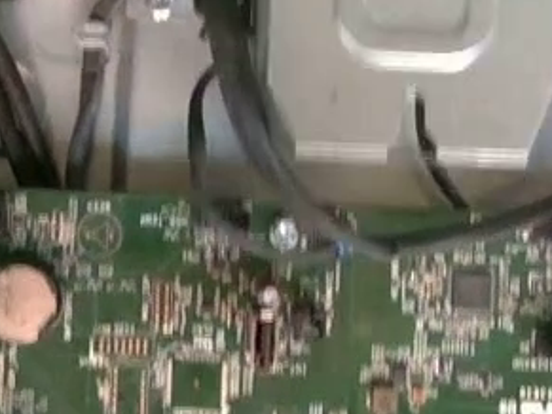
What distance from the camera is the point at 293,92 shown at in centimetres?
12.7

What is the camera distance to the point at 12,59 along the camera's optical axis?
0.676ft

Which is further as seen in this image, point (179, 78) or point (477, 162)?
point (179, 78)

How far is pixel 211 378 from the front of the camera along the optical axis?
0.208m

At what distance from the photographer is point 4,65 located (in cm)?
20.5

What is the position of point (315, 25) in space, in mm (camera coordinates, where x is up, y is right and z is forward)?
(30, 6, 127)

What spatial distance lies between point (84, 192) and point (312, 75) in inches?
3.83

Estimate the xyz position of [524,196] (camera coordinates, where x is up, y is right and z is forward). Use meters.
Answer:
(0.003, 0.071, 0.232)

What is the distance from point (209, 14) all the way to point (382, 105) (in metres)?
0.038

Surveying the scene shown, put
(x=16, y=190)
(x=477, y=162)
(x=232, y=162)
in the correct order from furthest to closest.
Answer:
(x=232, y=162) → (x=16, y=190) → (x=477, y=162)

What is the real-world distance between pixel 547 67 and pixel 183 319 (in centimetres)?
11.6

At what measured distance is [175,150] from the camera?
8.65 inches

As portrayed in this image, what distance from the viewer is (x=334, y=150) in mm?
128

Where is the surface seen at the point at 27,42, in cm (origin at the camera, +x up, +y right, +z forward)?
(4.9, -7.4, 21.5)

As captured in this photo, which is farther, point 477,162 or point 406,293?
point 406,293

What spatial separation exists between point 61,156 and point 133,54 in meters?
0.037

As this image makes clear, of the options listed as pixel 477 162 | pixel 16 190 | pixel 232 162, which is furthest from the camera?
pixel 232 162

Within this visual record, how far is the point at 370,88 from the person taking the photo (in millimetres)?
128

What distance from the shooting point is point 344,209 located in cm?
21.5

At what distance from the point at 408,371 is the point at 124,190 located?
0.308ft

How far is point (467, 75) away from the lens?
131mm

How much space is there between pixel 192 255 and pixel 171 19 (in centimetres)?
7.0
